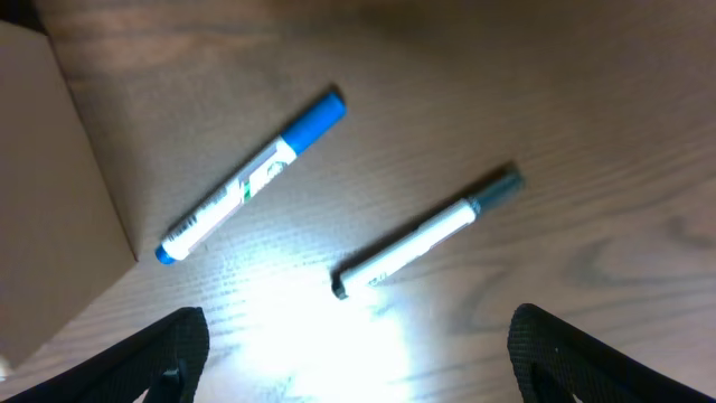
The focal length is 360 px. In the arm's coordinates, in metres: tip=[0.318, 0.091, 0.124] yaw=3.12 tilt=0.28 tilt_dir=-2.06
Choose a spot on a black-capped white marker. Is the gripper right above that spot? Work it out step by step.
Black-capped white marker: at (459, 216)
Spot straight below the gripper: (327, 216)
Offset right in the picture ≈ 0.081 m
Offset up in the picture ≈ 0.002 m
Picture right, in the arm's axes = (cos(yaw), sin(yaw)) = (cos(3.12), sin(3.12)) = (-1.000, 0.022)
Picture up, in the arm's axes = (-sin(yaw), cos(yaw)) = (-0.022, -1.000)
Move = offset right × picture right + offset up × picture up = 0.081 × (-1.000, 0.022) + 0.002 × (-0.022, -1.000) = (-0.081, 0.000) m
New position = tip + move = (0.318, 0.091) + (-0.081, 0.000) = (0.237, 0.091) m
Length of the move = √((-0.081)² + 0.000²) = 0.081 m
Lined up (within 0.02 m)? 0.081 ≥ 0.02, so no
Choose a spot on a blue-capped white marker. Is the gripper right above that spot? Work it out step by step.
Blue-capped white marker: at (307, 129)
Spot straight below the gripper: (327, 216)
Offset right in the picture ≈ -0.011 m
Offset up in the picture ≈ 0.054 m
Picture right, in the arm's axes = (cos(yaw), sin(yaw)) = (cos(3.12), sin(3.12)) = (-1.000, 0.022)
Picture up, in the arm's axes = (-sin(yaw), cos(yaw)) = (-0.022, -1.000)
Move = offset right × picture right + offset up × picture up = -0.011 × (-1.000, 0.022) + 0.054 × (-0.022, -1.000) = (0.010, -0.054) m
New position = tip + move = (0.318, 0.091) + (0.010, -0.054) = (0.328, 0.037) m
Length of the move = √(0.010² + (-0.054)²) = 0.055 m
Lined up (within 0.02 m)? 0.055 ≥ 0.02, so no
